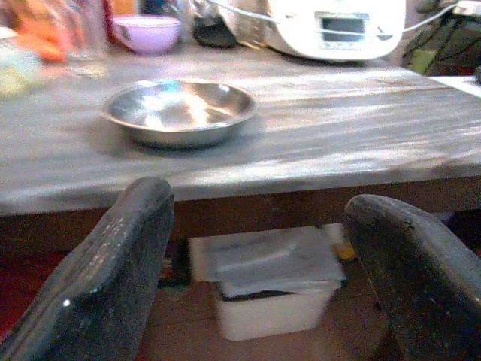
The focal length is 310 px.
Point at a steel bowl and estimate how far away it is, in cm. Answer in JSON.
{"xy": [179, 112], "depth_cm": 36.0}
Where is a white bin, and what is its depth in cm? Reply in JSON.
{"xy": [266, 282], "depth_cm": 75.0}
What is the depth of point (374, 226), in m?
0.088
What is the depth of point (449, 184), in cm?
31.7
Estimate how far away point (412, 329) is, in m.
0.071
